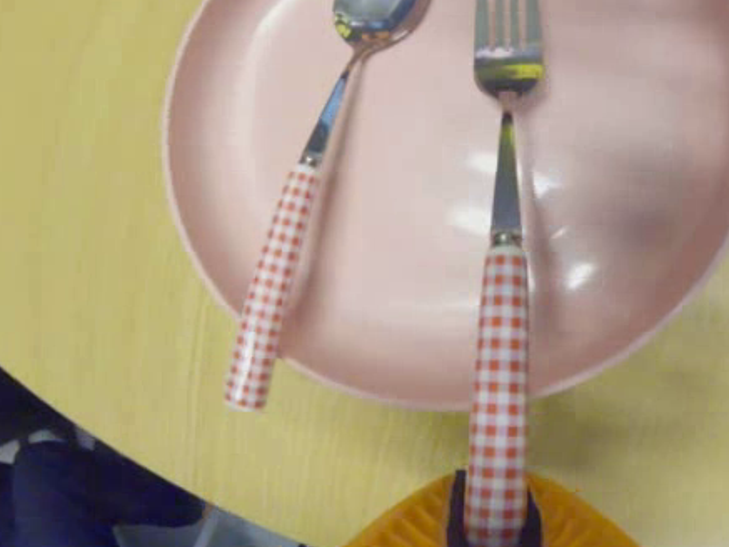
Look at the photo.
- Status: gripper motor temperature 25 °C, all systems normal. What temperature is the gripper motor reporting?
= 25 °C
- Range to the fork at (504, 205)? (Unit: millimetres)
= 147
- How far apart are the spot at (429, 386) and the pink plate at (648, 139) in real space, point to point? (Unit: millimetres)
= 117
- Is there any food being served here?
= No, none in view.
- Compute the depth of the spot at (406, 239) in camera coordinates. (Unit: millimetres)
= 187
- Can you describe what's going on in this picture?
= A pink plate sits on a pale yellow wood-look table with a curved edge, with a spoon and a fork that have red and white checkered handles. An orange gripper part shows at the bottom edge, by the end of the fork's handle.
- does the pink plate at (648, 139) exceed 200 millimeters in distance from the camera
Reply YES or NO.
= NO.
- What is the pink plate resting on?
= The pink plate is on the pale yellow table.
